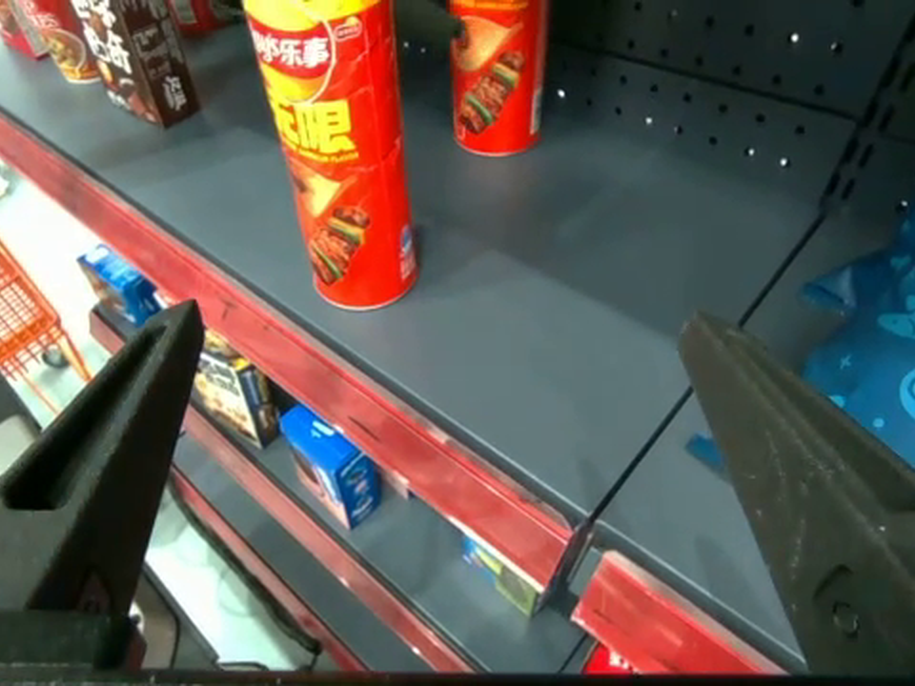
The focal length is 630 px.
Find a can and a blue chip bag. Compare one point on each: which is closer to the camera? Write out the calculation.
Can: at (500, 50), depth ≈ 41.8 cm
Blue chip bag: at (914, 363), depth ≈ 22.8 cm
Depths: 22.8 < 41.8
Closer: blue chip bag
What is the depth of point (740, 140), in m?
0.43
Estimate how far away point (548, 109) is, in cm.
50.5
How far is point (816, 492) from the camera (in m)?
0.08
